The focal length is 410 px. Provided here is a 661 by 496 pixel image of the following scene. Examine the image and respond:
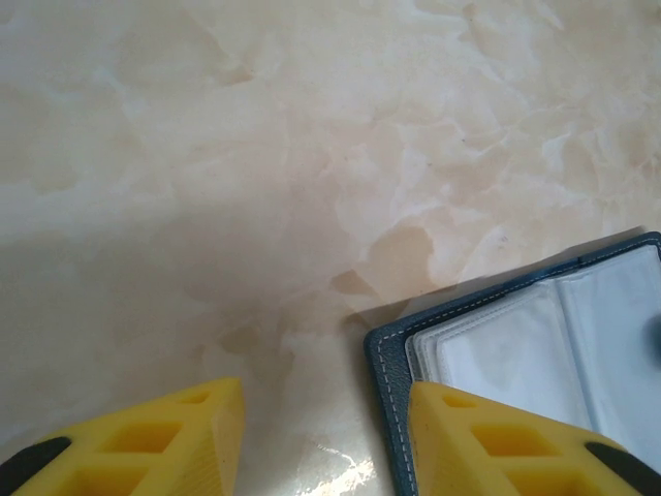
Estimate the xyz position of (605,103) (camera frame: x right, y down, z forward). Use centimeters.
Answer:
(13.1, -6.9, 18.7)

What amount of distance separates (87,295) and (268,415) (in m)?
0.056

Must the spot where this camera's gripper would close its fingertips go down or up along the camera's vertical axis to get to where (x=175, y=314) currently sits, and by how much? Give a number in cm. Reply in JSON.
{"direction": "up", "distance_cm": 1.8}

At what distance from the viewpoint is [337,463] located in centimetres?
11.7

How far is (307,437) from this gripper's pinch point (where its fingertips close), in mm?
28

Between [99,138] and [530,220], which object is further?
[530,220]

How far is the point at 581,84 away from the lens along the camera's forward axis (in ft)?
0.596

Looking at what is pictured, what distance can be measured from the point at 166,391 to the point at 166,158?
0.061 m

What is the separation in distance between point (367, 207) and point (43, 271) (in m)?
0.090

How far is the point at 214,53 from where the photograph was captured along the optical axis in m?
0.118

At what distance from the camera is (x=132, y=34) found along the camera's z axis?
110 mm

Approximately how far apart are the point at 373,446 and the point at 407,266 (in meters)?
0.057

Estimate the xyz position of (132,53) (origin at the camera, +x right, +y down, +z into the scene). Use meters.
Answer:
(-0.052, -0.054, 0.109)

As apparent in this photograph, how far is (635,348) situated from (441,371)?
9.7cm

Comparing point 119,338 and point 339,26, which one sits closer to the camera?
point 119,338

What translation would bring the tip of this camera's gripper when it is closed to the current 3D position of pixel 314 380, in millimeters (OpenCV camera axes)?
(-3, 3, 23)

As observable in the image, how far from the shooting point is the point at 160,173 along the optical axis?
0.108 meters

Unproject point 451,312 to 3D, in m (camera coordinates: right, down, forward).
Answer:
(0.041, 0.020, 0.131)

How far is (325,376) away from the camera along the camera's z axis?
11.9cm

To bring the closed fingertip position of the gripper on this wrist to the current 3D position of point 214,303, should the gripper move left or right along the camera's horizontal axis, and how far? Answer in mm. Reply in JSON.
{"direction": "left", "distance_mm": 30}

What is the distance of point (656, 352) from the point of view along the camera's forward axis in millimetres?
165

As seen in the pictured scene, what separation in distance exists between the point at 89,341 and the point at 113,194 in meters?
0.037

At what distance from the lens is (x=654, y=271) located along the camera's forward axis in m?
0.172

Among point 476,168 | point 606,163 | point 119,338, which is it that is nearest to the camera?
point 119,338

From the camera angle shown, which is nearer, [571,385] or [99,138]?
[99,138]

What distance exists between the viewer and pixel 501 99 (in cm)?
16.1

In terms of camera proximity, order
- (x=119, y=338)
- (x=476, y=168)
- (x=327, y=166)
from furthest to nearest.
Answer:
1. (x=476, y=168)
2. (x=327, y=166)
3. (x=119, y=338)
